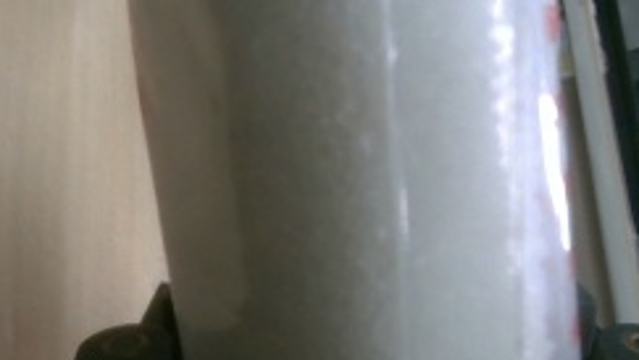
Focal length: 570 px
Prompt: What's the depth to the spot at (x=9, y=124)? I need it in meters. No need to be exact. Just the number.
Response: 0.15

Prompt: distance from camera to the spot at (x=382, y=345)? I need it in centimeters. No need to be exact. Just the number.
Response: 6

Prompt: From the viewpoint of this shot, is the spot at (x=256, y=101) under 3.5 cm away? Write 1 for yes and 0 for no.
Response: 0

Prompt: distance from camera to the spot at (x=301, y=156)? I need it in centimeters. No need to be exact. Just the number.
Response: 6

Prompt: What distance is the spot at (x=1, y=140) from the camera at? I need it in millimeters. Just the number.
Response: 151

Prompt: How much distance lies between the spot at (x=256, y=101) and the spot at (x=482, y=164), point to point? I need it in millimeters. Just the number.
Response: 23

